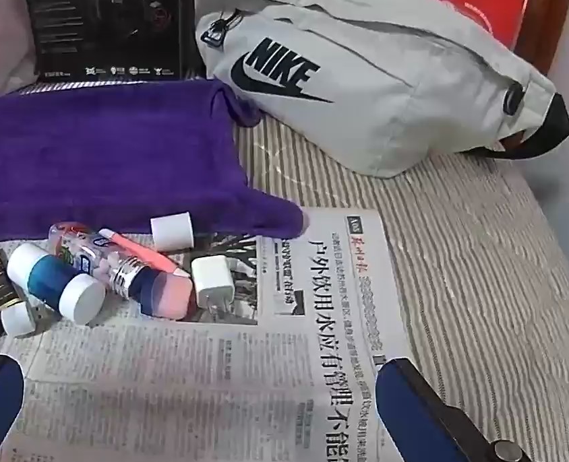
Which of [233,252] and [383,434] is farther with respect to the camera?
[233,252]

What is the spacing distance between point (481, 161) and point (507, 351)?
0.937 ft

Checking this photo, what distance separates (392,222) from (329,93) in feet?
0.46

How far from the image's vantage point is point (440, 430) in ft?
0.26

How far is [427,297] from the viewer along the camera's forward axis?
1.112 ft

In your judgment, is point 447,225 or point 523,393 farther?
point 447,225

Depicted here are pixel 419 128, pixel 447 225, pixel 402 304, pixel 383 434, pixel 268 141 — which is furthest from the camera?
pixel 268 141

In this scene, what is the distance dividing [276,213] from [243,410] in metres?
0.16

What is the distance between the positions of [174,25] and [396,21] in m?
0.28

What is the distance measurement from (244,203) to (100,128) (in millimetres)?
217

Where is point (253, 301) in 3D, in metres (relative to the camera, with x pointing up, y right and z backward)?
(-0.053, -0.023, -0.309)

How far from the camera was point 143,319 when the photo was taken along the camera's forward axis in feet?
0.93

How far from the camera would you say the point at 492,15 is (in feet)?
1.55

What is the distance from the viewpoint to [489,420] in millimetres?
267

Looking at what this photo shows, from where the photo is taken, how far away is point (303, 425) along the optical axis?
0.790 ft

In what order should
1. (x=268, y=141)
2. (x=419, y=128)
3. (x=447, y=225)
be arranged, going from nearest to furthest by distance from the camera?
(x=419, y=128), (x=447, y=225), (x=268, y=141)

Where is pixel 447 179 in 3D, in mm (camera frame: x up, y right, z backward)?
(60, 196, -465)

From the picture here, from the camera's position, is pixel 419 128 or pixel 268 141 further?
pixel 268 141

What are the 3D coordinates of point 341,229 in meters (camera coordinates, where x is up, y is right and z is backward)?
(0.001, 0.050, -0.362)

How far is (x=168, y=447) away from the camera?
0.712 ft

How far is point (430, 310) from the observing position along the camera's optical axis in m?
0.33

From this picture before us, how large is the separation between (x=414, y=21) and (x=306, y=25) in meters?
0.12

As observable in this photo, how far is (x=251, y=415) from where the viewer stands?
240 mm
